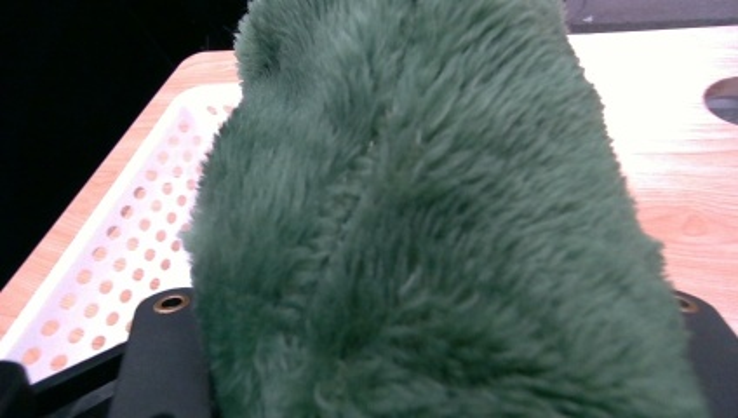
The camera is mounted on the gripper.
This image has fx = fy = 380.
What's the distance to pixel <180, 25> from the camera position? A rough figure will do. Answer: 115 cm
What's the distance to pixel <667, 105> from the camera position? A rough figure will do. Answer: 26 cm
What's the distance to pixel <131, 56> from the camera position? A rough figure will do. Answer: 102 cm
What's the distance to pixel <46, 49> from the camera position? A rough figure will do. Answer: 84 cm
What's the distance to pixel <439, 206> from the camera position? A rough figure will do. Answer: 5 cm
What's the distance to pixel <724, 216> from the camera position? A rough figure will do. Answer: 21 cm
